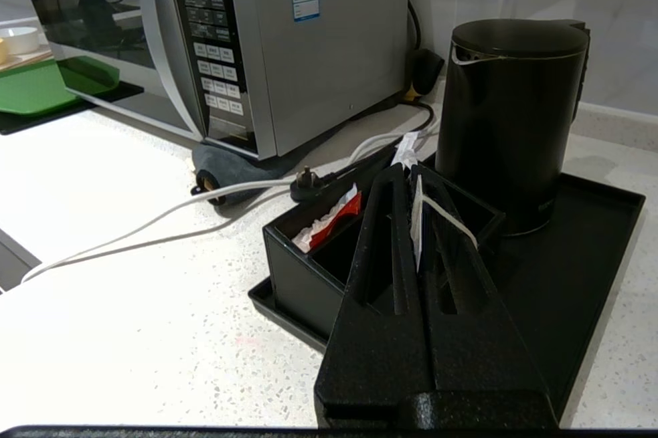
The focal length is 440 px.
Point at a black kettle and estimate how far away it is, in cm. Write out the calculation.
Location: (510, 124)
Edges: (442, 114), (569, 131)
Size in the image = √((569 - 442)² + (131 - 114)²) = 128 px
Real size ≈ 11.6 cm
Depth = focal length × real size / size in the image = 440 × 11.6 / 128 = 39.9 cm
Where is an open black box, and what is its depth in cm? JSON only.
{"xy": [316, 245], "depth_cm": 30.6}
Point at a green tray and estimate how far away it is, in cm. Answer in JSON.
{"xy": [20, 86], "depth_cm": 78.8}
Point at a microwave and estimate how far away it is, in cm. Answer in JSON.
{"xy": [288, 51], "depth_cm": 49.1}
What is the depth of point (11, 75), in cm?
83.8
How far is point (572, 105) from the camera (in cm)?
39.2
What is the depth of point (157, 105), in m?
0.594
